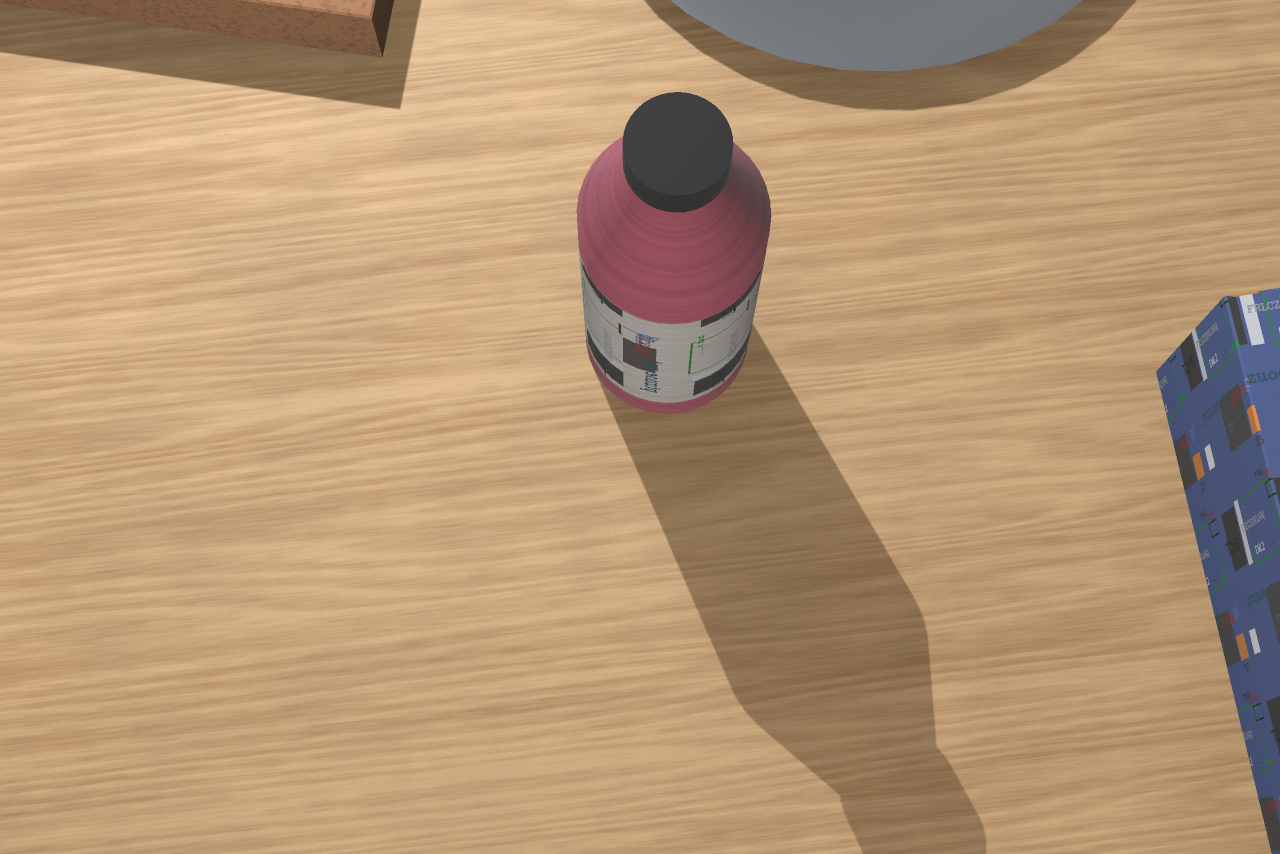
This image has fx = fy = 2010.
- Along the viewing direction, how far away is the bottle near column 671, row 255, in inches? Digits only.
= 22.4
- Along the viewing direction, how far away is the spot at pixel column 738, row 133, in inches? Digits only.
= 28.8
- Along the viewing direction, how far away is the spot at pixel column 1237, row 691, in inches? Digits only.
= 26.5
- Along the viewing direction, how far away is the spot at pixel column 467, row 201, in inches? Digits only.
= 28.5
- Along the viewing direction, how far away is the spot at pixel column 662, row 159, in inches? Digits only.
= 21.3
